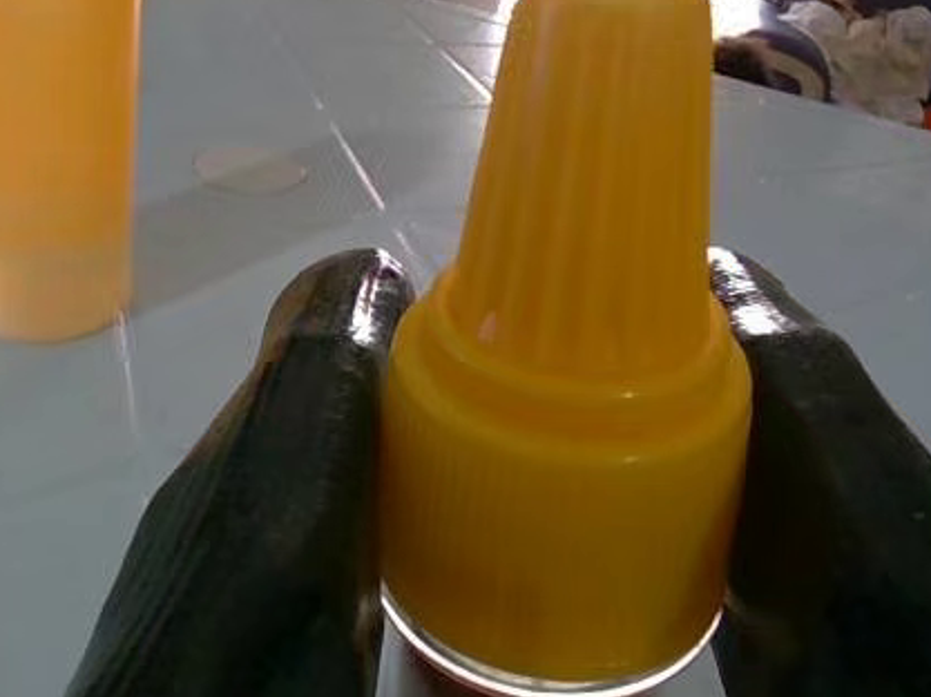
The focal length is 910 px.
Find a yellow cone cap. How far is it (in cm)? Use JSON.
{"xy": [563, 412], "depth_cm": 6.2}
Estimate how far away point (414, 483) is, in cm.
6.6
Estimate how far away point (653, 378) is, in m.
0.063
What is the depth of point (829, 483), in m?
0.062
